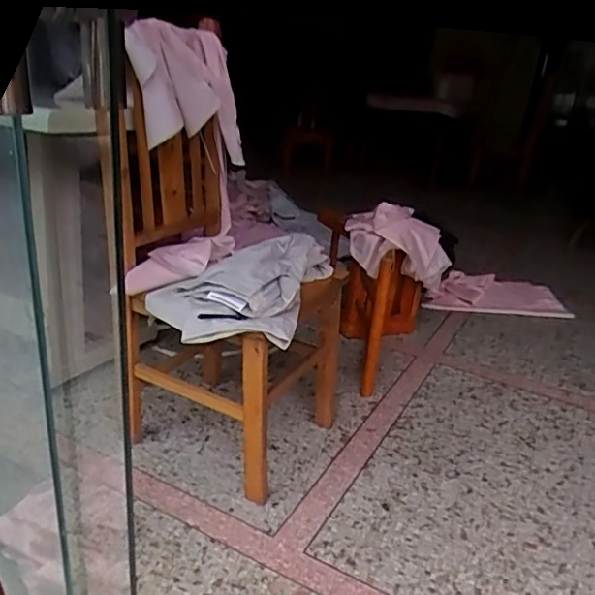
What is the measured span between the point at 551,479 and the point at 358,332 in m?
0.684

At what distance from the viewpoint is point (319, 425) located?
4.550 feet

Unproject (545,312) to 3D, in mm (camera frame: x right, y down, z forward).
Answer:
(857, 52, 1953)

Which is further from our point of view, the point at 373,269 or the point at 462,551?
the point at 373,269

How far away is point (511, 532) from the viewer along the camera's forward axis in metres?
1.133

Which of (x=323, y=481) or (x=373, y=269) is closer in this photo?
(x=323, y=481)

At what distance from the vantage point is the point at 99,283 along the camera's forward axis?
1609 mm

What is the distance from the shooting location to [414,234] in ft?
5.391

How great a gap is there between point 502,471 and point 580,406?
385 mm

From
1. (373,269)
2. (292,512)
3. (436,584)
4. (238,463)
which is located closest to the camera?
(436,584)

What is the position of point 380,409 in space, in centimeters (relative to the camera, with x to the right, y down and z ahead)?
(21.4, 28.9, 145.8)

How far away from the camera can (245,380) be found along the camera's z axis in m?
1.042

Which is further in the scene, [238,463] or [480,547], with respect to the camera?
[238,463]

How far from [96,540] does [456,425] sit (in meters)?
0.880

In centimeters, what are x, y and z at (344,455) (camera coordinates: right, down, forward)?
(10.9, 36.8, 131.0)

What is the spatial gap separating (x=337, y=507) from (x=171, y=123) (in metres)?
0.846

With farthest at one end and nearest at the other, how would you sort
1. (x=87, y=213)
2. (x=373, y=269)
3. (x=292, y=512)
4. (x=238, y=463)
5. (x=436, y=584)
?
(x=373, y=269)
(x=87, y=213)
(x=238, y=463)
(x=292, y=512)
(x=436, y=584)

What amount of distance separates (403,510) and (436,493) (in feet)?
0.292

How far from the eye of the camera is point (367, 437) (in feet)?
4.505

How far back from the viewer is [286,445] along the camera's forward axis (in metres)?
1.316

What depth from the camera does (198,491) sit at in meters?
1.171

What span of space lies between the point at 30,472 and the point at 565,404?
132.9cm

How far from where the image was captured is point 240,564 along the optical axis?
101.7 cm
